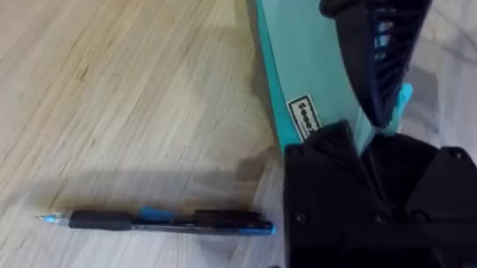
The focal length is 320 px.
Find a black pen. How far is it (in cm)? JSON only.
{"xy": [231, 222], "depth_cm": 21.9}
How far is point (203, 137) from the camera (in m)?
0.241
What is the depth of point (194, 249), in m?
0.216
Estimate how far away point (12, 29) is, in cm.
22.6
